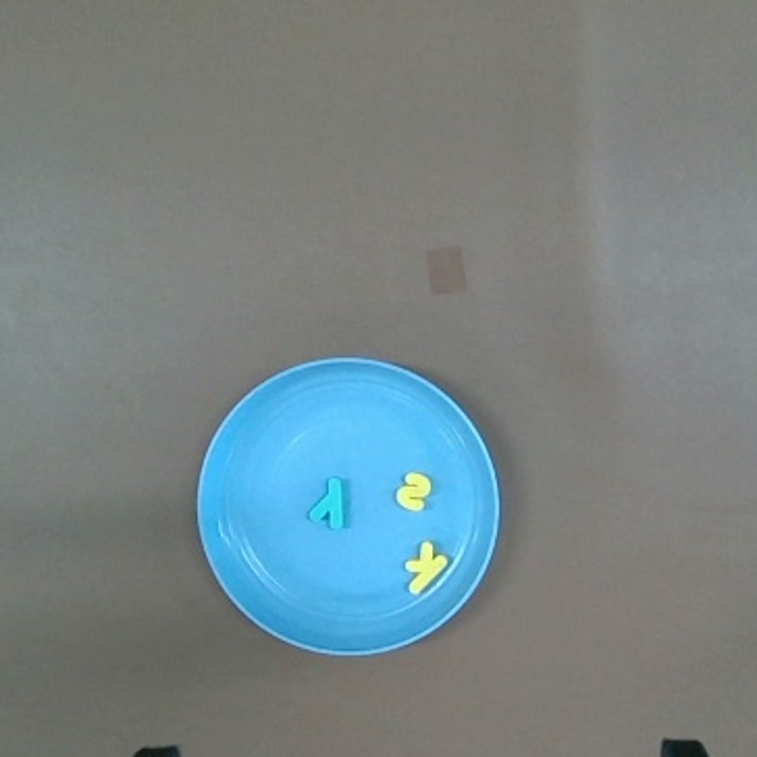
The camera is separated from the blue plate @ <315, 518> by 54.6 centimetres.
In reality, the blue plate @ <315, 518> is 19.8 centimetres wide.
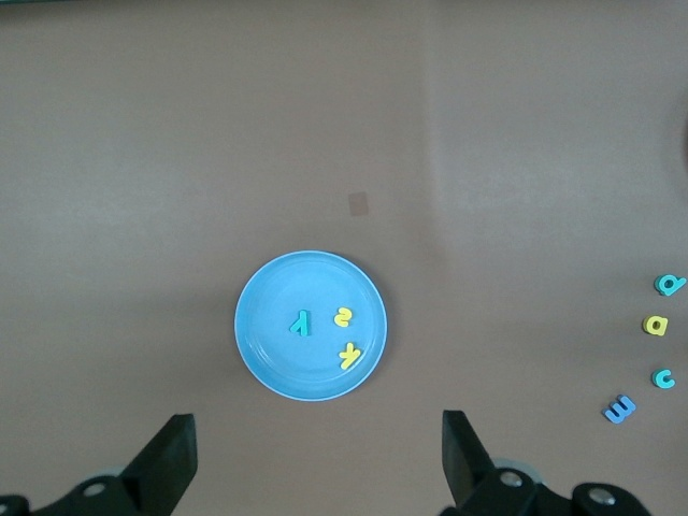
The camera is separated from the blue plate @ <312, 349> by 56.0 centimetres.
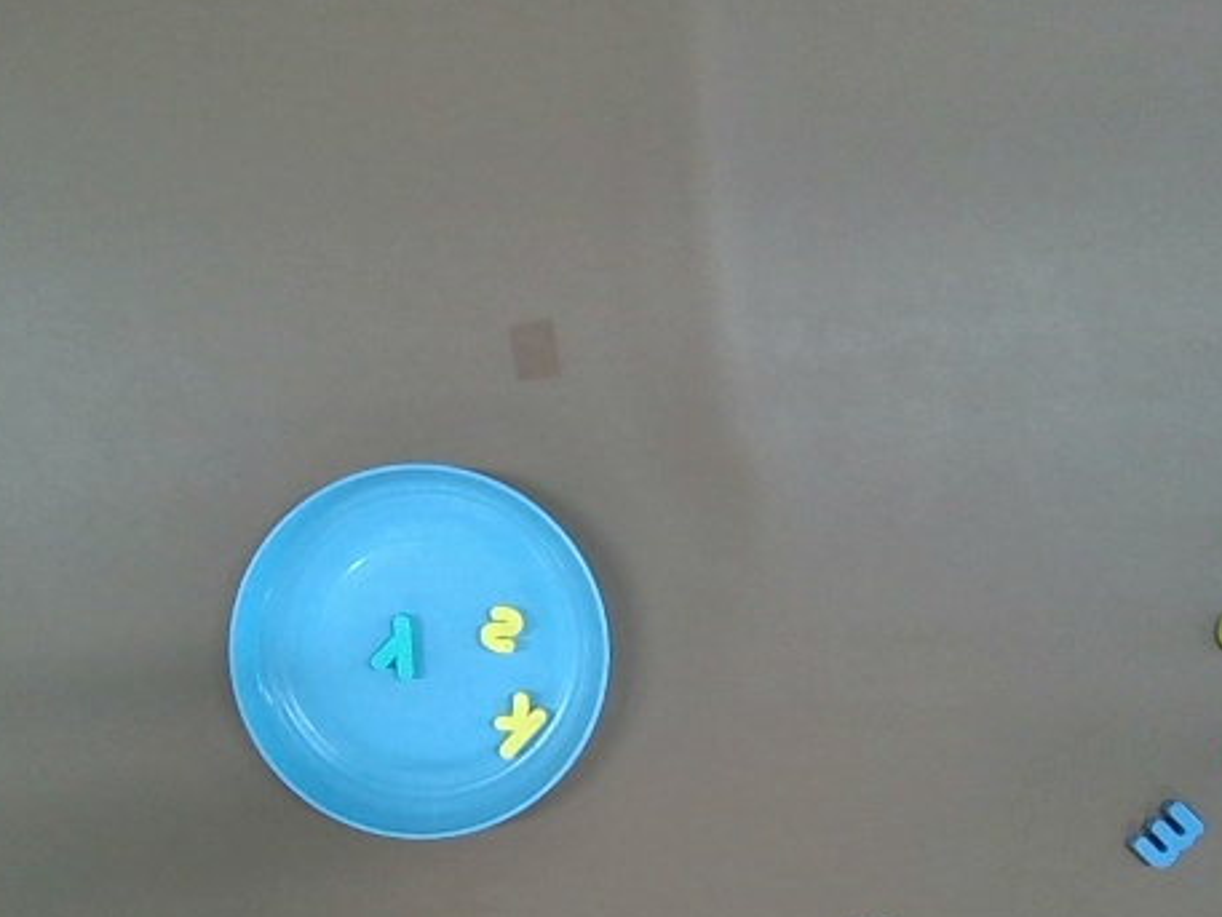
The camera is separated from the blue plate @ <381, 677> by 55.9 centimetres.
